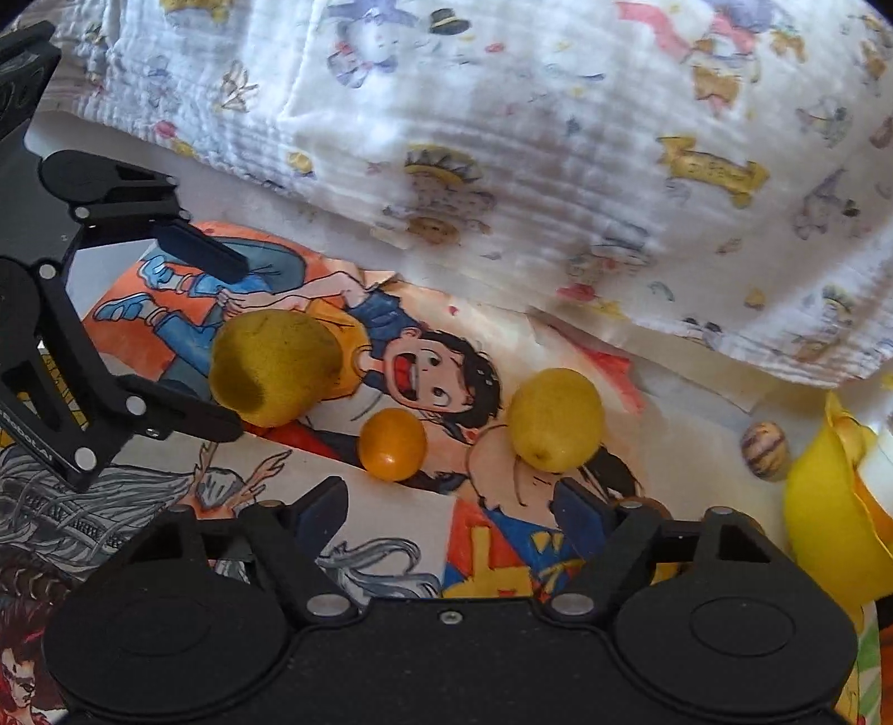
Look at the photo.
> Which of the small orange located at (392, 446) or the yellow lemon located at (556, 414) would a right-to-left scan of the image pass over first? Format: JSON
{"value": "the yellow lemon"}
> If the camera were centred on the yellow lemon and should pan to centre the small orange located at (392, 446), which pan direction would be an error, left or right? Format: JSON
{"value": "right"}
